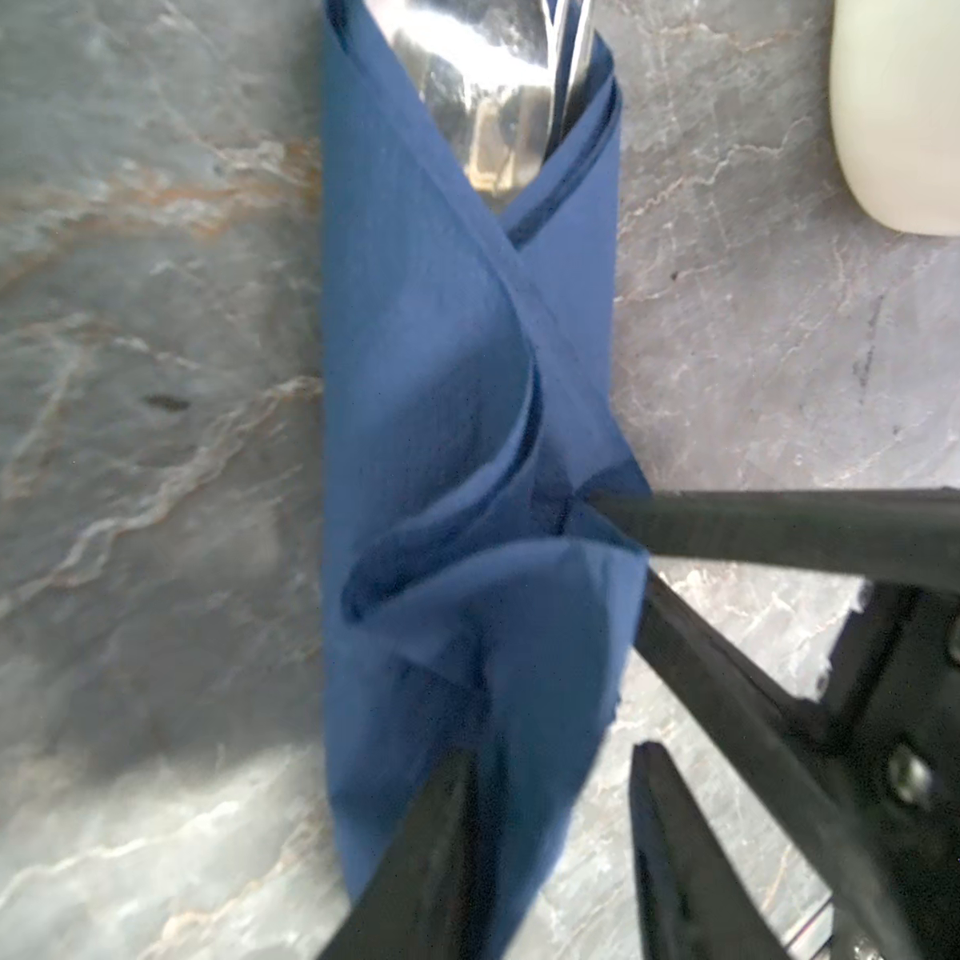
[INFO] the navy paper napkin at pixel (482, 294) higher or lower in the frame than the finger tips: higher
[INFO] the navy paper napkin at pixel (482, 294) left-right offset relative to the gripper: left by 1 centimeter
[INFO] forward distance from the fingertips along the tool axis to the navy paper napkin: 4 centimeters
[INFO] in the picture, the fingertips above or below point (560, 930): above
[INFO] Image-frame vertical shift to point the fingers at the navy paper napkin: up
